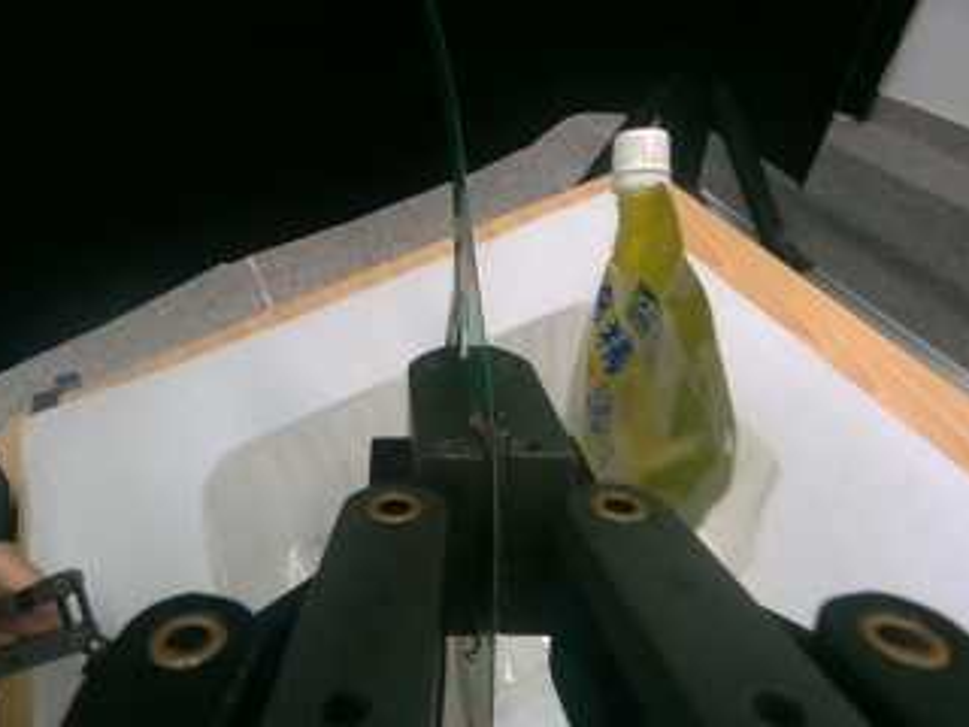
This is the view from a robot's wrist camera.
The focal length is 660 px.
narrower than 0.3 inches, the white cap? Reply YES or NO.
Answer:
NO
